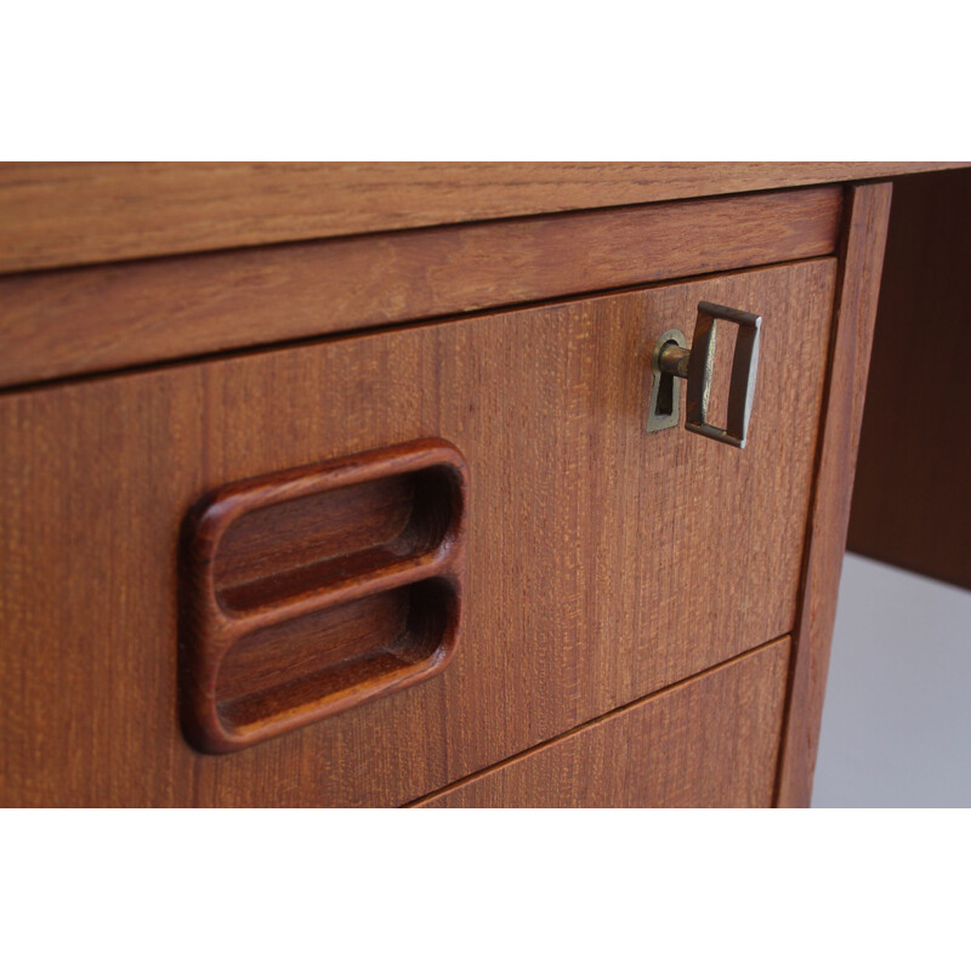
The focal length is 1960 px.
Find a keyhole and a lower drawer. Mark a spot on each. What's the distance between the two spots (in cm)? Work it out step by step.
Keyhole: pixel (665, 391), depth ~ 55.8 cm
Lower drawer: pixel (657, 750), depth ~ 60.5 cm
Offset in the image plane ~ 10.8 cm
Depth offset = 60.5 - 55.8 = 4.7 cm
Straight-line distance = sqrt(offset in the image plane**2 + depth offset**2) = sqrt(10.8**2 + 4.7**2) = 11.8 cm
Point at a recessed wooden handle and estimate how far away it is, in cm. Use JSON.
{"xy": [318, 590], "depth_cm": 48.8}
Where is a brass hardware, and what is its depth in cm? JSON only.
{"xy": [702, 375], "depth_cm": 54.6}
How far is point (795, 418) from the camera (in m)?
0.607
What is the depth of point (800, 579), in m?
0.637
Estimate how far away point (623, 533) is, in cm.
56.3
